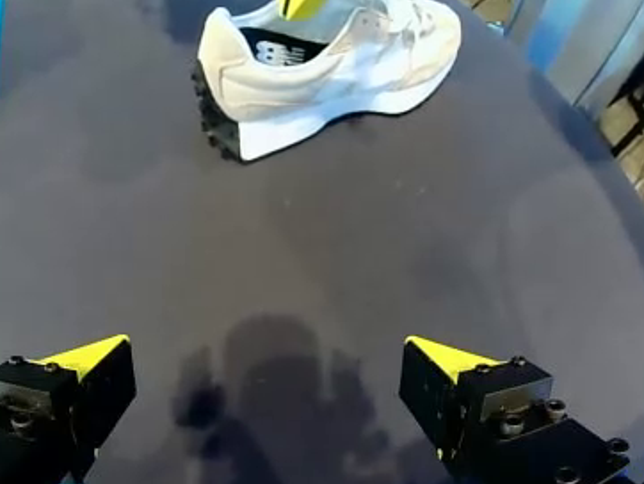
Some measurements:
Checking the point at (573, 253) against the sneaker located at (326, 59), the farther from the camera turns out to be the point at (573, 253).
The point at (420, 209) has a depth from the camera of twelve inches.
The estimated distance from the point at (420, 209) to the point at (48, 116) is sixteen inches.
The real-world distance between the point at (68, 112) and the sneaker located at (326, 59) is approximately eleven inches.
